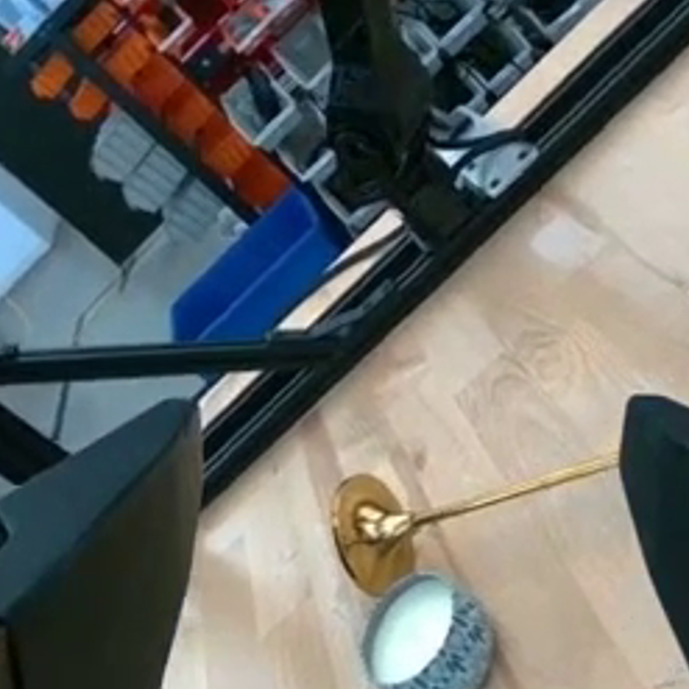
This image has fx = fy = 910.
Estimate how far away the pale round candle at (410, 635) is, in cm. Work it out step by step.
True span ≈ 5.1 cm
Edge pixels: (389, 684), (434, 582)
Apparent span = √((434 - 389)² + (684 - 582)²) = 111 px
Depth = focal length × true span / apparent span = 910 × 5.1 / 111 = 41.8 cm
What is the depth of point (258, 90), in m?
2.31
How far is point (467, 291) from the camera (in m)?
0.66
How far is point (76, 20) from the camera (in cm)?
250.4
